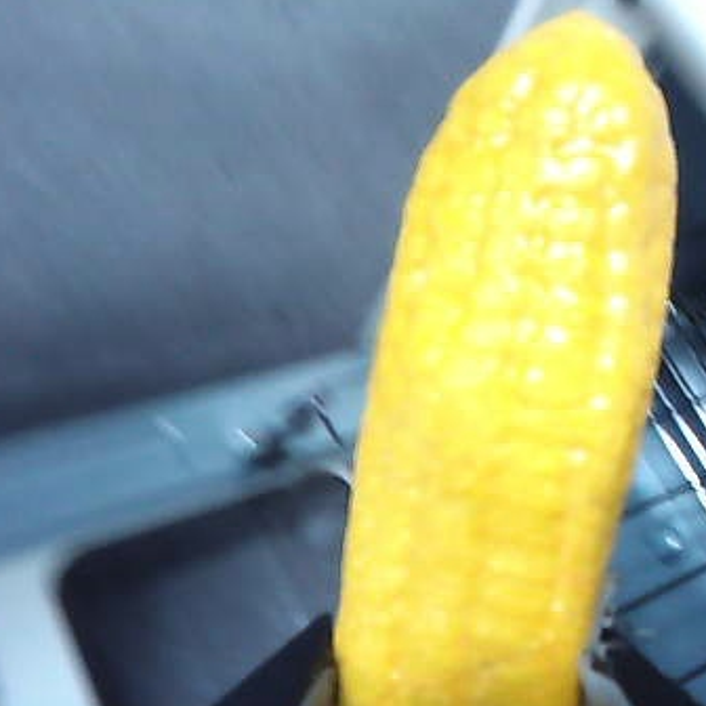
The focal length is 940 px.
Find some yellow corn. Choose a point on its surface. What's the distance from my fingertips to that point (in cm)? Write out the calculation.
Where the fingertips would meet: pixel (459, 639), depth ~ 13.4 cm
Yellow corn: pixel (515, 364), depth ~ 10.5 cm
Forward = object depth - fingertip depth = 10.5 - 13.4 = -2.9 cm
Right of the fingertips ~ 0.6 cm
Down from the fingertips ~ -3.6 cm
Total distance = sqrt(forward**2 + right**2 + down**2) = sqrt((-2.9)**2 + 0.6**2 + (-3.6)**2) = 4.7 cm
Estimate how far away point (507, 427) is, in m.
0.105
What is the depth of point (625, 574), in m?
0.305
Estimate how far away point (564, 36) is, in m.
0.105
